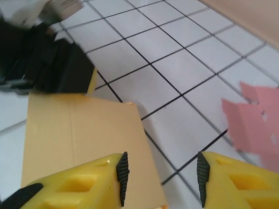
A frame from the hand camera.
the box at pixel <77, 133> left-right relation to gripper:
left
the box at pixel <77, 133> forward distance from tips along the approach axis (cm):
10.3
